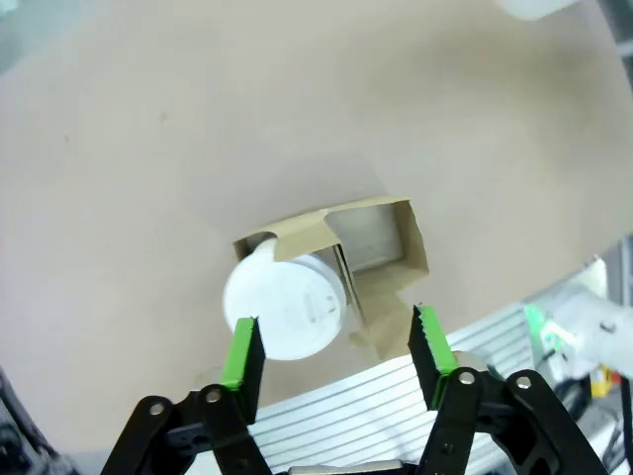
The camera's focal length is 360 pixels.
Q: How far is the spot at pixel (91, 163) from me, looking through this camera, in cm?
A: 39.4 centimeters
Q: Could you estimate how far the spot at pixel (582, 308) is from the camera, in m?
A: 0.595 meters
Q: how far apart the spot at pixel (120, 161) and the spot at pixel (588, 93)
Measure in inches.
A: 27.8 inches
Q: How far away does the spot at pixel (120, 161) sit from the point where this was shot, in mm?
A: 398 millimeters
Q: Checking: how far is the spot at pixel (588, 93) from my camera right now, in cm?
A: 42.8 centimeters
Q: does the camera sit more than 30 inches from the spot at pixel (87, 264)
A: No
